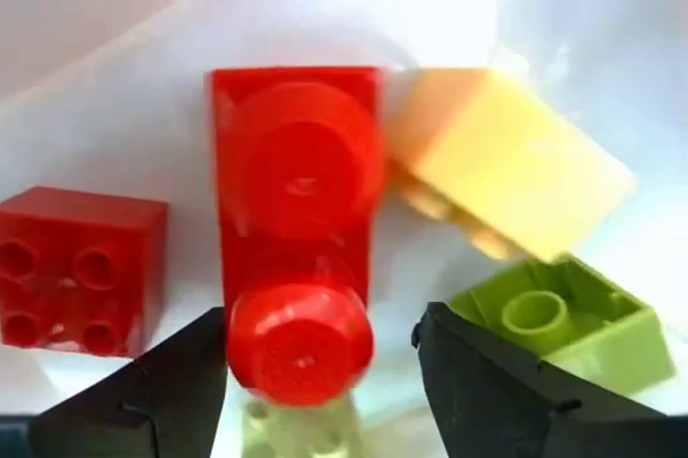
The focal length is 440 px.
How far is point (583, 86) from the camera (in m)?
0.097
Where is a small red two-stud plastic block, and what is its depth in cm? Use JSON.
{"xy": [77, 241], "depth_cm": 8.7}
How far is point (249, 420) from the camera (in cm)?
11.1
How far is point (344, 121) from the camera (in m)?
0.067
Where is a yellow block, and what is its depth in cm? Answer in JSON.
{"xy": [504, 173], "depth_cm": 7.0}
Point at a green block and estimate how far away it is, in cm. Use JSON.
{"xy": [552, 307], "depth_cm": 9.7}
